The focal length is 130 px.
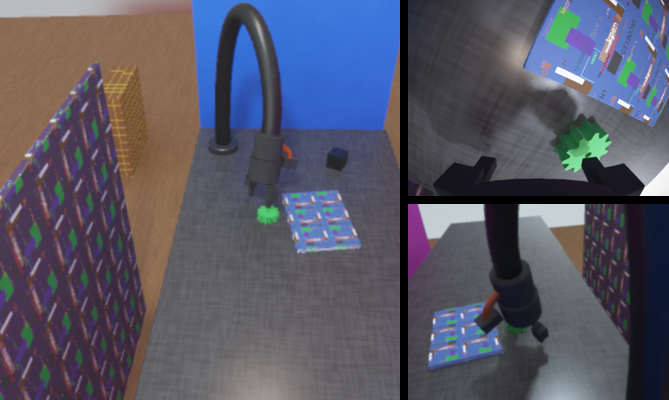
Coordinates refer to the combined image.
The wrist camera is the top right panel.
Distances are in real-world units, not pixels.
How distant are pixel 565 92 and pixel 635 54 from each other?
0.229ft

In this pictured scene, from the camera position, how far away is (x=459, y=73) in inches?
2.85

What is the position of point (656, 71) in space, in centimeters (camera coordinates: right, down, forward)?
(12.8, -2.9, 9.5)

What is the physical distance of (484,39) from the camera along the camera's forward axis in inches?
2.67

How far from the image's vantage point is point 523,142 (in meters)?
0.105

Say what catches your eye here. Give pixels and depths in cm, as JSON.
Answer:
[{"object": "gear", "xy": [582, 145], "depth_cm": 9.3}, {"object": "book", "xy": [607, 52], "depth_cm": 7.7}]

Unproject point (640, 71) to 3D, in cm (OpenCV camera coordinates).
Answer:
(9.4, -2.4, 9.0)

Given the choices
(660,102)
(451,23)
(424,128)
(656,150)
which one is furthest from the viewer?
(656,150)

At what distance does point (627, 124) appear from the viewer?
12.9cm

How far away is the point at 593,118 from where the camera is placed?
0.110 m

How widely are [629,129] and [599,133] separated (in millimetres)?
74

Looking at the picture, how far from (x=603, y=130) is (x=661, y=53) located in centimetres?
11.0

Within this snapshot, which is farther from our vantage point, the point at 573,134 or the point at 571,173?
the point at 571,173

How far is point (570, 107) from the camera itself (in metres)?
0.100

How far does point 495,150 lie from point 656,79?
184 millimetres

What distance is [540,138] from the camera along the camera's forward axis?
10.6cm

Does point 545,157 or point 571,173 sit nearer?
point 545,157

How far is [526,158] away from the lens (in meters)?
0.114
